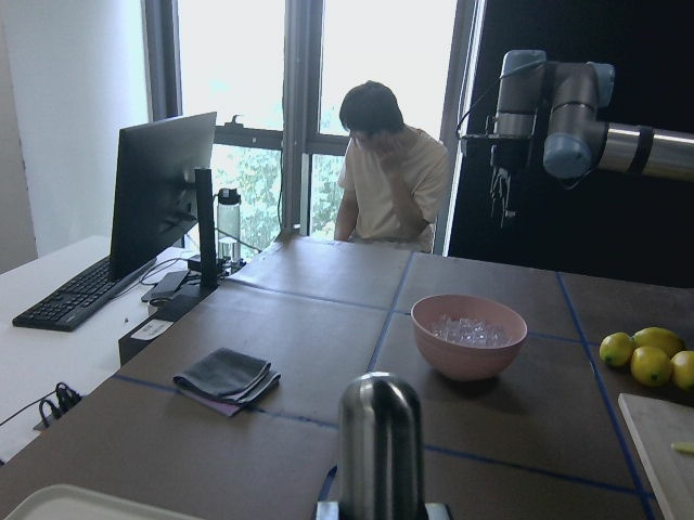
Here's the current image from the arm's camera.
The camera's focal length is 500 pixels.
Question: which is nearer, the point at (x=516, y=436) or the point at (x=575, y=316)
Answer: the point at (x=516, y=436)

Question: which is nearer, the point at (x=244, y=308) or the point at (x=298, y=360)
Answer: the point at (x=298, y=360)

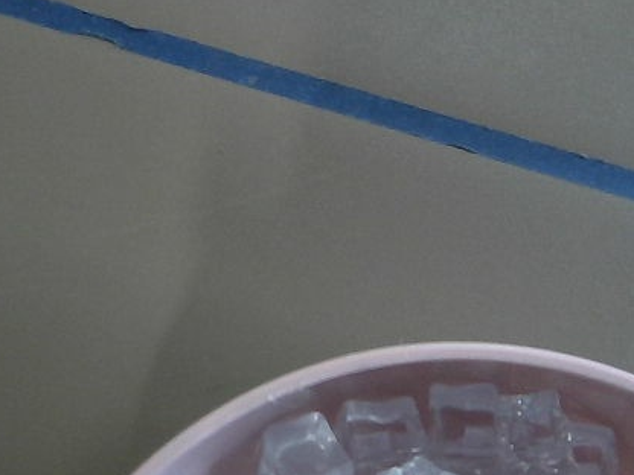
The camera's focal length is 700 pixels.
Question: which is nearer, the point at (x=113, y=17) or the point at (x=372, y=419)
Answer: the point at (x=372, y=419)

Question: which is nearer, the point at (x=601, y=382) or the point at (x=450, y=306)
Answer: the point at (x=601, y=382)

